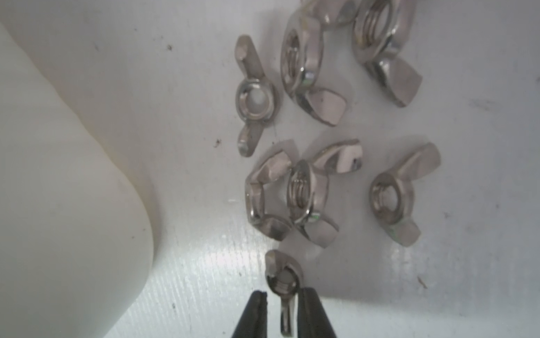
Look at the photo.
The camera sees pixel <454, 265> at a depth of 8.8 centimeters.
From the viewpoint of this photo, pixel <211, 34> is 8.2 centimeters away.
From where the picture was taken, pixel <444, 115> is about 7.7 centimeters away.
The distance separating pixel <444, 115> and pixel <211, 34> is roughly 8.2 centimeters.
